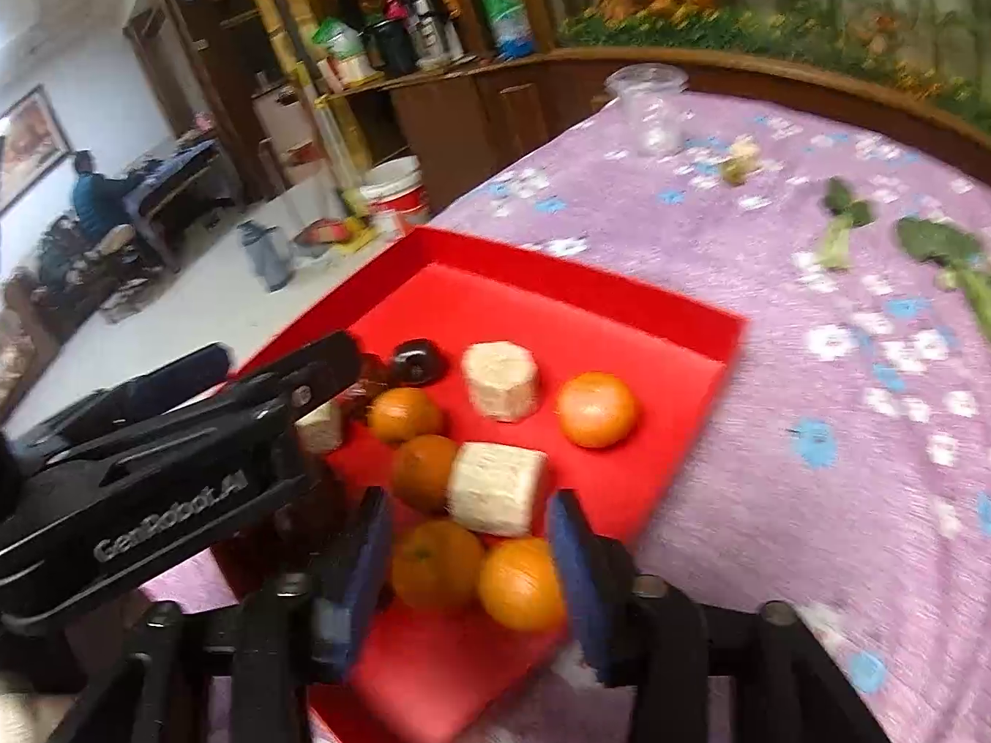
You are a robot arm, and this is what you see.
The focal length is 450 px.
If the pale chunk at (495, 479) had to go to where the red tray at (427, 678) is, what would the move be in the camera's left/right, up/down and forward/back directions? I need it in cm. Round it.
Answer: left by 3 centimetres, then down by 8 centimetres, then back by 2 centimetres
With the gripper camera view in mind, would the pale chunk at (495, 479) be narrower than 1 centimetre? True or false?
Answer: false
